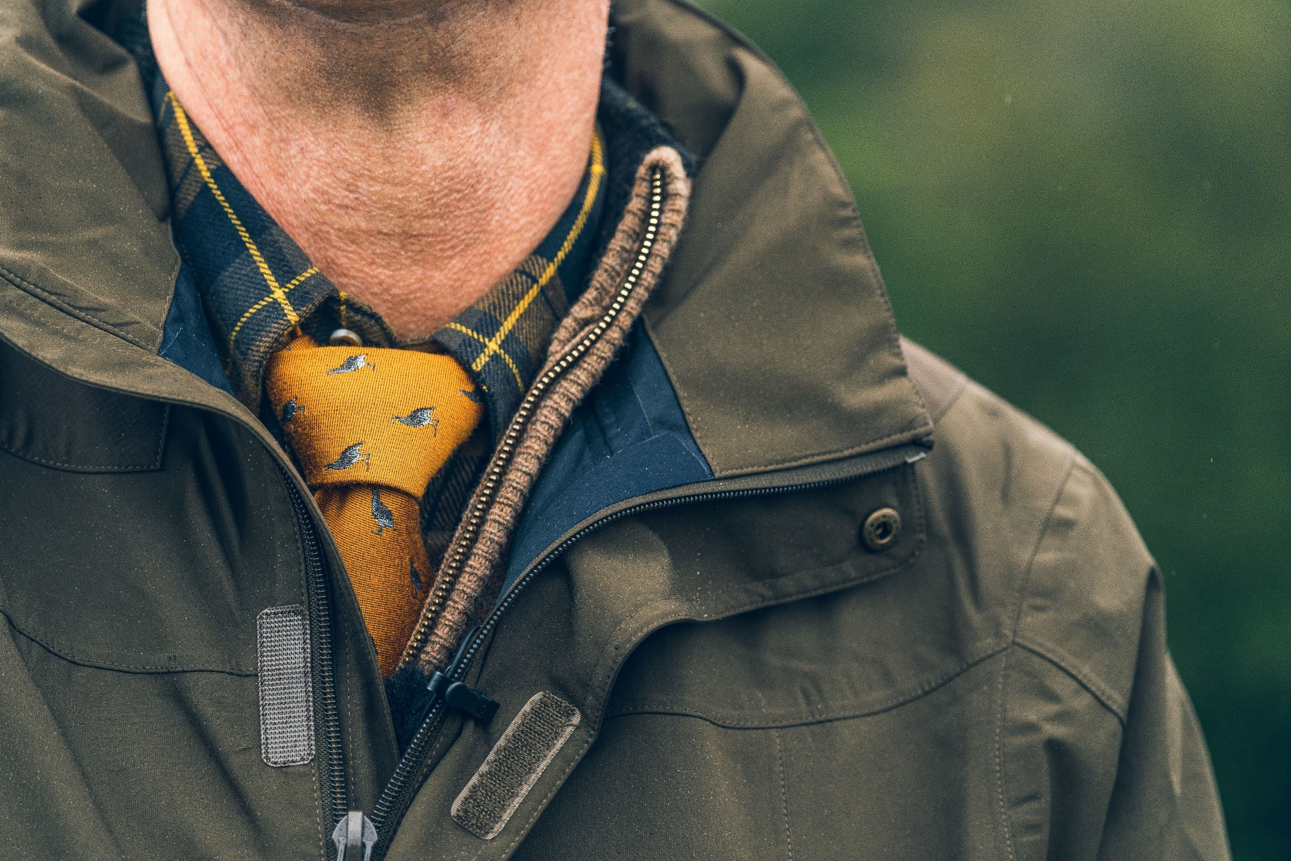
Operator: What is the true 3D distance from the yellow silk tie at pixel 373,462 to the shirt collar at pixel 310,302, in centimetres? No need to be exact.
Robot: about 5 centimeters
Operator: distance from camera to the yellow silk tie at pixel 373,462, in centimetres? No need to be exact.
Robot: about 46 centimeters
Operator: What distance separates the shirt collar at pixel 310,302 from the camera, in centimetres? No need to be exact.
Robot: about 47 centimeters
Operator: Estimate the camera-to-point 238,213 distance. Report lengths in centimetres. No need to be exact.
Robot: about 48 centimeters
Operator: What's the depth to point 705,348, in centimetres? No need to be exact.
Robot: about 49 centimeters
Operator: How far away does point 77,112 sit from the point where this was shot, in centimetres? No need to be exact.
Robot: about 45 centimeters
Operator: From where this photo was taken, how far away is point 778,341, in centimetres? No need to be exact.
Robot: about 49 centimeters
